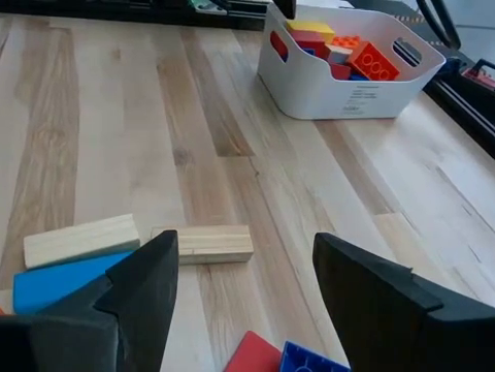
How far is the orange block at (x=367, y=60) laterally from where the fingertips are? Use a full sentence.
With respect to the gripper tips, the lateral displacement of the orange block at (x=367, y=60) is 19.5 cm right.

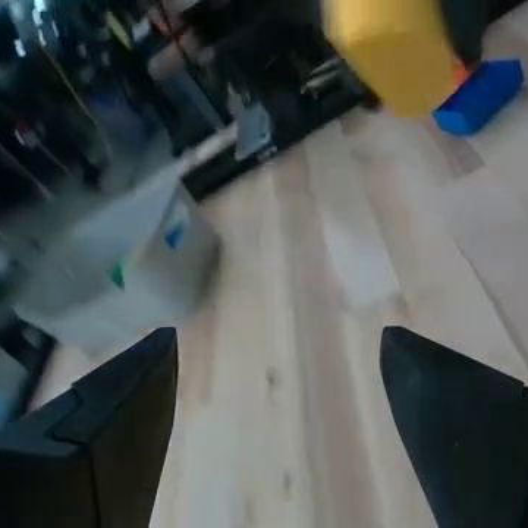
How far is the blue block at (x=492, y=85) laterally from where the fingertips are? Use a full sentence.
With respect to the gripper tips, the lateral displacement of the blue block at (x=492, y=85) is 18.8 cm right.

